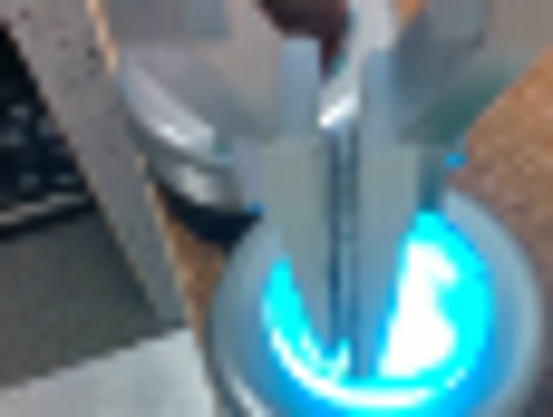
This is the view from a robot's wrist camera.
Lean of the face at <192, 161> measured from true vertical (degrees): 12
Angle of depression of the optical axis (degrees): 57
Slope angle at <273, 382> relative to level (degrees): 21
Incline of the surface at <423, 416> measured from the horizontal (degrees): 27
